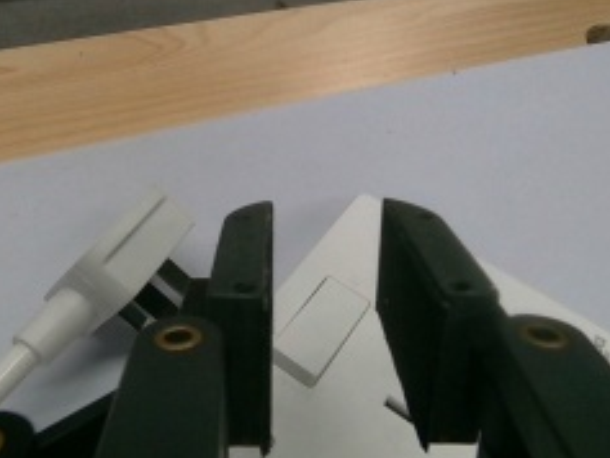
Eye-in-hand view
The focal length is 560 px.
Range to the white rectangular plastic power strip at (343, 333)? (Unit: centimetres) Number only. 14.3
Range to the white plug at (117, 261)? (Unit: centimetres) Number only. 13.4
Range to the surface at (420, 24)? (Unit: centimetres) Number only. 32.9
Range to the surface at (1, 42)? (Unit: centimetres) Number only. 124.2
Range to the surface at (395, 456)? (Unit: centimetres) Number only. 12.7
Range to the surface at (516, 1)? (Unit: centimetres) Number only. 36.0
